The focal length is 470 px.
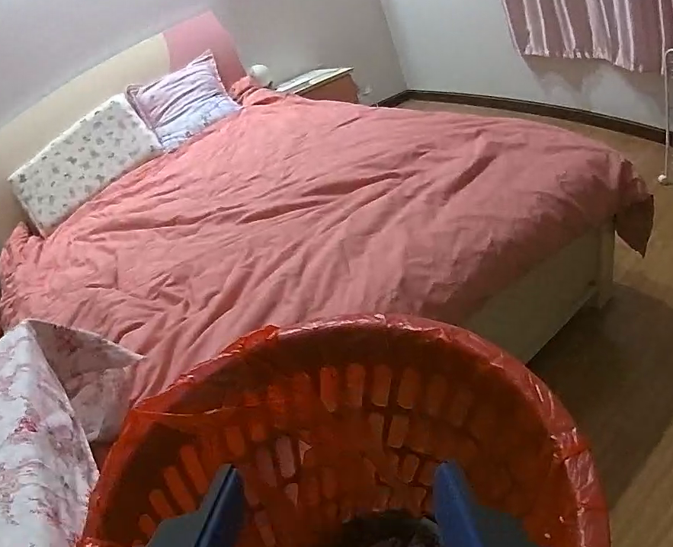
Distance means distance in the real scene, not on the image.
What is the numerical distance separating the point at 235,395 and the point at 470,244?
54.9 cm

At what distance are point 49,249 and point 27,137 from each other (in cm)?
71.7

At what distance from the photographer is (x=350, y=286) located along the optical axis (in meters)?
0.732

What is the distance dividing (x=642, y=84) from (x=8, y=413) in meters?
2.423

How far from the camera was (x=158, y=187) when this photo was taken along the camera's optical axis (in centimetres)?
162.9

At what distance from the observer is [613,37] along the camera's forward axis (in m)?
1.648

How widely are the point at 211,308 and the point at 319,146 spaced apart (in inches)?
27.75

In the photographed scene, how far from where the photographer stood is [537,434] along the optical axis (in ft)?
0.631

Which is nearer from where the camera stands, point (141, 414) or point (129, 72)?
point (141, 414)

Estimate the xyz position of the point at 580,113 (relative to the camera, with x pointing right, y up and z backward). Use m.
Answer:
(1.239, 0.880, -2.119)

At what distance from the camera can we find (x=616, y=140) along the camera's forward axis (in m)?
1.896

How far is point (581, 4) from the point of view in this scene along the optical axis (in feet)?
5.558

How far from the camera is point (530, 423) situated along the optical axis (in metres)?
0.200

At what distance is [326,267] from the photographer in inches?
31.24

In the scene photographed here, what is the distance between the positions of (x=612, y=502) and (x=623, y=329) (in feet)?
1.607

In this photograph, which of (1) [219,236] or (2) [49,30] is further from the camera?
(2) [49,30]

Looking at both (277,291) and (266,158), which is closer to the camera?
(277,291)

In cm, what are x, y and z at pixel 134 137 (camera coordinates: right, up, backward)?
(-90.4, 64.8, -194.6)

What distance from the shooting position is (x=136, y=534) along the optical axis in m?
0.232

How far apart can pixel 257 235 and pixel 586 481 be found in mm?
918

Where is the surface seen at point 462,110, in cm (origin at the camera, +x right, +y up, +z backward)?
(75.5, 102.2, -271.1)

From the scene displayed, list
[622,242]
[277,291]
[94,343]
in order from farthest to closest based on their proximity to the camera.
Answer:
[622,242] → [277,291] → [94,343]

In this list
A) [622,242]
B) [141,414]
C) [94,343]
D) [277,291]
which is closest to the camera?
[141,414]
